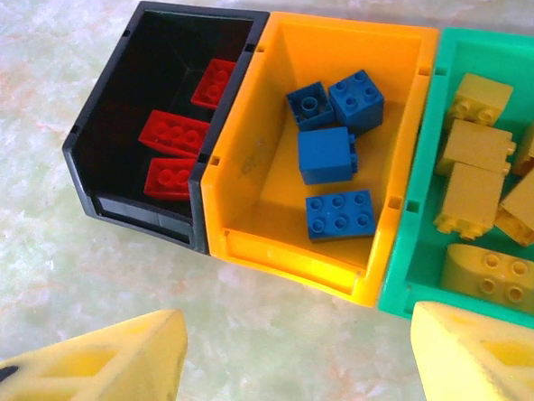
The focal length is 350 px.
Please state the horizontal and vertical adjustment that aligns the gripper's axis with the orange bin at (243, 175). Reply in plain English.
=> To center the orange bin at (243, 175) on the tool axis, the gripper moves 36 millimetres left and 29 millimetres down.
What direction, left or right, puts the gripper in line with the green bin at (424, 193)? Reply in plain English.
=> The lateral correction needed for the green bin at (424, 193) is to the right.
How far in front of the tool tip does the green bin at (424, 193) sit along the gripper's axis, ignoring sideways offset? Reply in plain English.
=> Along the tool axis, the green bin at (424, 193) sits beyond the tool tip by 103 millimetres.
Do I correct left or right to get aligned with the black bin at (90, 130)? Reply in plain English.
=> With respect to the fingers, the black bin at (90, 130) is located on the left.
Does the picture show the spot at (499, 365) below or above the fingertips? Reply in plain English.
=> The spot at (499, 365) appears below the fingertips in the picture.
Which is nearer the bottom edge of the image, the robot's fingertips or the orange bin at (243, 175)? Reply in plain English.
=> The robot's fingertips are nearer the bottom of the image than the orange bin at (243, 175).
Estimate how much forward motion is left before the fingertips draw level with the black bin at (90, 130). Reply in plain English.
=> The approach-axis offset between the TCP and the black bin at (90, 130) is 190 millimetres.
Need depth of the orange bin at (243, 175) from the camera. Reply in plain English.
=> Looking through the camera, the orange bin at (243, 175) is about 255 millimetres away.
